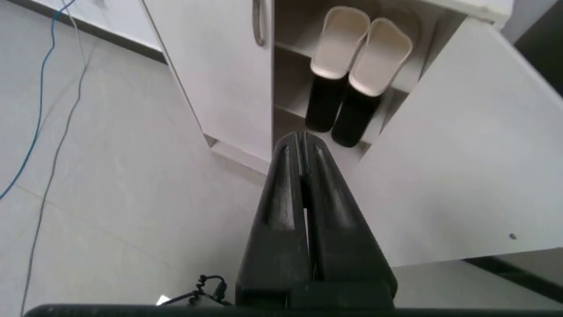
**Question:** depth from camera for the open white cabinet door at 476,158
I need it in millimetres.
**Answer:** 415

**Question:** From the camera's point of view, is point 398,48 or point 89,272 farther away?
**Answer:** point 89,272

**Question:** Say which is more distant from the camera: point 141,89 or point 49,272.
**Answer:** point 141,89

